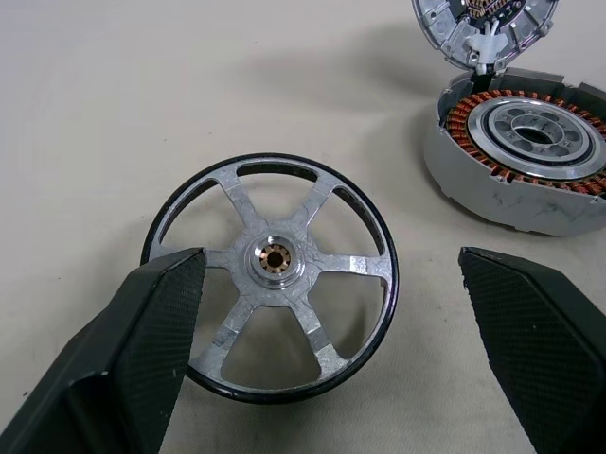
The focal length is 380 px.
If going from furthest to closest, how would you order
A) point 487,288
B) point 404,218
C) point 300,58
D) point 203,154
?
point 300,58 → point 203,154 → point 404,218 → point 487,288

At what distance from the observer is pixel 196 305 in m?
0.096

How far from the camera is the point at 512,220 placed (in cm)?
15.1

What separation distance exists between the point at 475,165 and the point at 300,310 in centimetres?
9.4

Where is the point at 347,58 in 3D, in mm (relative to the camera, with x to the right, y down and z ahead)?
(30, -114, 241)

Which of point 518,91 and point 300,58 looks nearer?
point 518,91

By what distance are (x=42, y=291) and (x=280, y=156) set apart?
101mm

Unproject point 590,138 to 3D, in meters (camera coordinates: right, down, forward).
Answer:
(0.127, -0.041, 0.160)

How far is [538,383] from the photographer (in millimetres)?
70

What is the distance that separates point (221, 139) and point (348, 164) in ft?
0.221

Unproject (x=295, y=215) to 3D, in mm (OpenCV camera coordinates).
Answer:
(-2, -5, 122)

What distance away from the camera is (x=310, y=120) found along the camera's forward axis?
0.202 m

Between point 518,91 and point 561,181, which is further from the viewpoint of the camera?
point 518,91

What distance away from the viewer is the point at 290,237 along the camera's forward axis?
116 mm

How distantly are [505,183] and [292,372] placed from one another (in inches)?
4.20

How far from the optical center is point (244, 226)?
11.7 cm

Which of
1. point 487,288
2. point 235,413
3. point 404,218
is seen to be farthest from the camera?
point 404,218

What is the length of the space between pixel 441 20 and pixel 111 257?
0.597ft

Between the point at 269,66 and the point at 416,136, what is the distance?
10.6 centimetres

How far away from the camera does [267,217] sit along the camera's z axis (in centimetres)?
16.1

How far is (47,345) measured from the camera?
0.407 ft

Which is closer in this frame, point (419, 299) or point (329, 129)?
point (419, 299)

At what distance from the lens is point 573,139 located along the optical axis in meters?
0.160
